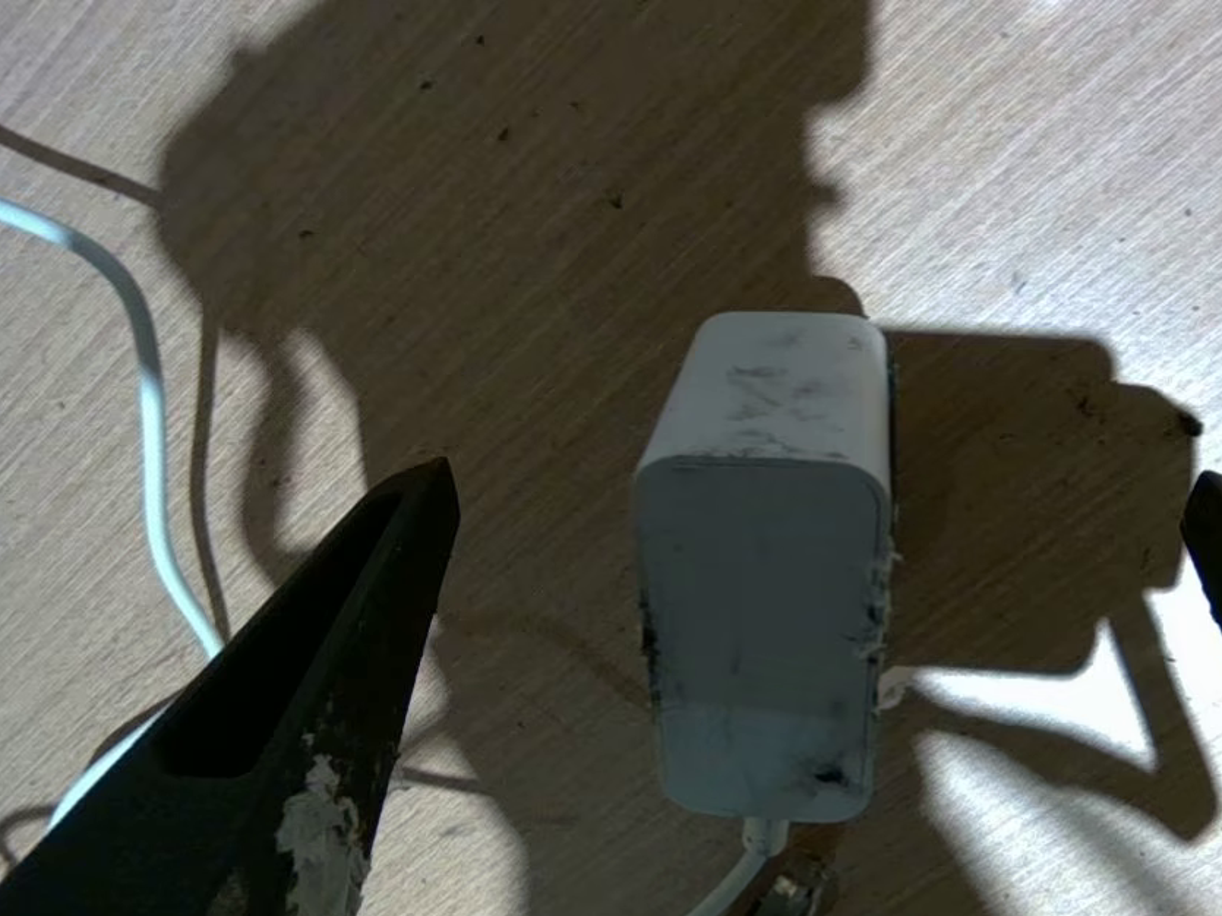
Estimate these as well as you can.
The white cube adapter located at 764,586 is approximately 2.7 centimeters in width.
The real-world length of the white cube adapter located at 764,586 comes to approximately 6.4 centimeters.
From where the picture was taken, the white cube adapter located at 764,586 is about 10.0 centimeters away.
